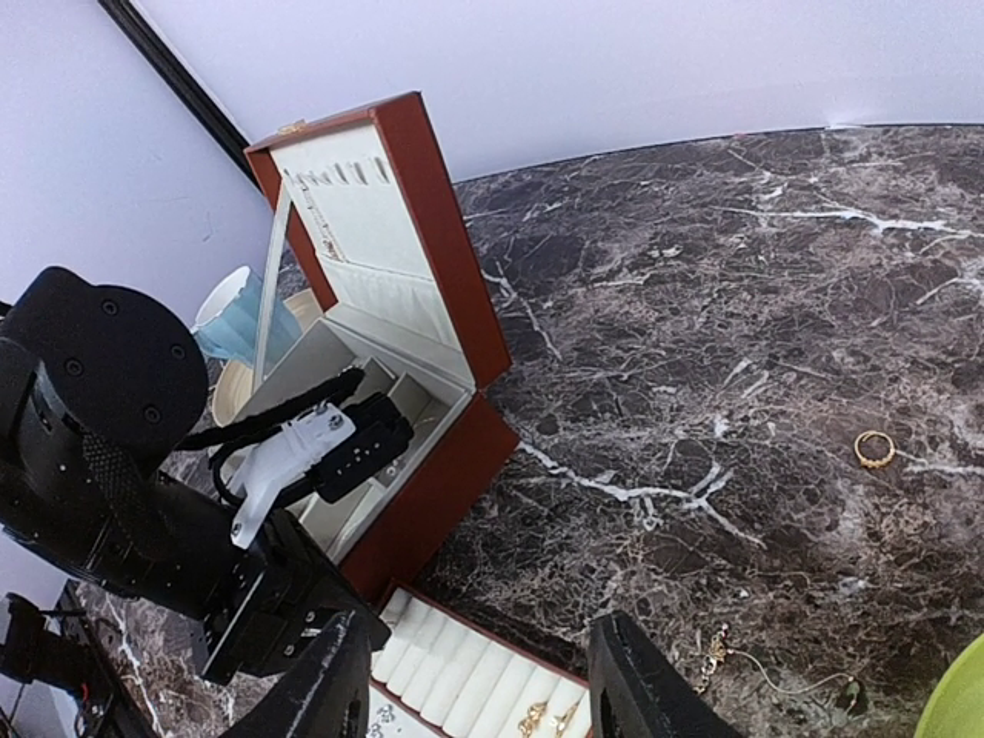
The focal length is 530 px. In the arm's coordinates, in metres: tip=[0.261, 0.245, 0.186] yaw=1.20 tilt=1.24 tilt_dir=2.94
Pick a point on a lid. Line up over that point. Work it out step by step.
Lid: at (377, 237)
Where the gripper would land: (652, 704)
Gap right in the image ≈ -0.098 m
Gap up in the image ≈ 0.272 m
Image right, in the arm's axes = (cos(yaw), sin(yaw)) = (cos(1.20), sin(1.20)) = (0.362, 0.932)
Image up, in the arm's axes = (-sin(yaw), cos(yaw)) = (-0.932, 0.362)
Move = gap right × image right + gap up × image up = -0.098 × (0.362, 0.932) + 0.272 × (-0.932, 0.362) = (-0.289, 0.007) m
Goal = tip + move = (0.261, 0.245) + (-0.289, 0.007) = (-0.028, 0.252) m
Length of the move = √((-0.289)² + 0.007²) = 0.289 m
Lined up before moving (within 0.02 m)? 0.289 ≥ 0.02, so no
